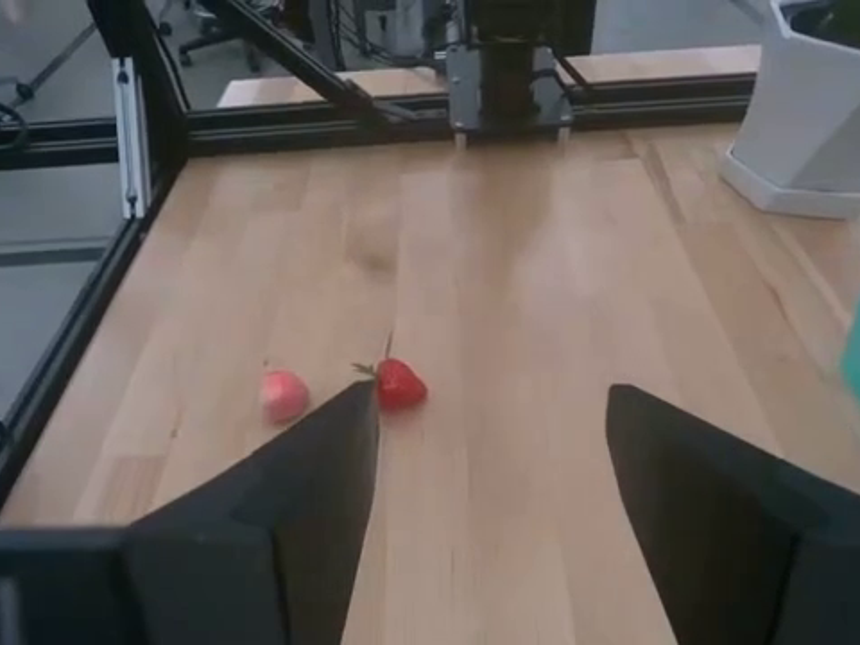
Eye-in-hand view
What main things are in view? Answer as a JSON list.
["red strawberry", "small pink round object", "white angular planter", "black metal frame", "dark gripper fingers", "wooden table"]
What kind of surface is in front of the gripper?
It is a light wooden tabletop.
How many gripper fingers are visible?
Two gripper fingers are visible.
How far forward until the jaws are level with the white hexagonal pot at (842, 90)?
approx. 350 millimetres
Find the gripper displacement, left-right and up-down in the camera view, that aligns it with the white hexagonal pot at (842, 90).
274 millimetres to the right, then 66 millimetres up
